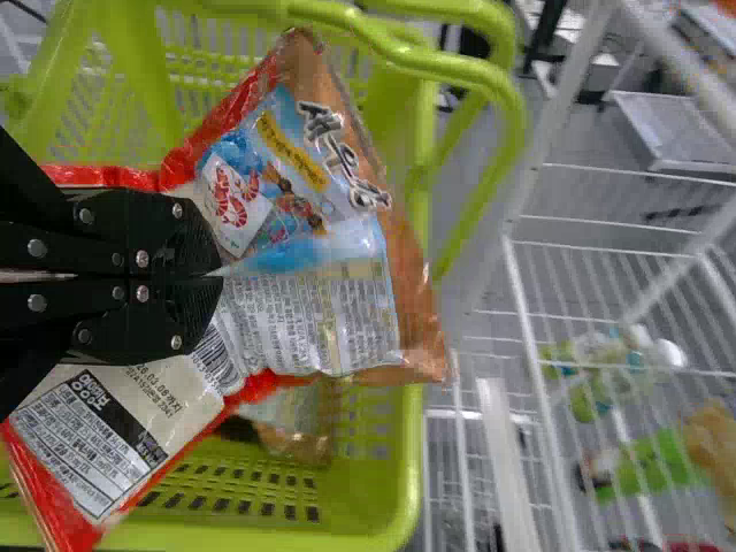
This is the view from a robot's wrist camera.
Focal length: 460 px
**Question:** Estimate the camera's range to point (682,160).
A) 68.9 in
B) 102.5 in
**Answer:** A

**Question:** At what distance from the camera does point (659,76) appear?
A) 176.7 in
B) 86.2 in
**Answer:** B

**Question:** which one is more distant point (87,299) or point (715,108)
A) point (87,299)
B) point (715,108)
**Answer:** B

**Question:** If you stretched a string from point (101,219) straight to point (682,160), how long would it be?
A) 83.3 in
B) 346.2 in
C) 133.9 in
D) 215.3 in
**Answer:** A

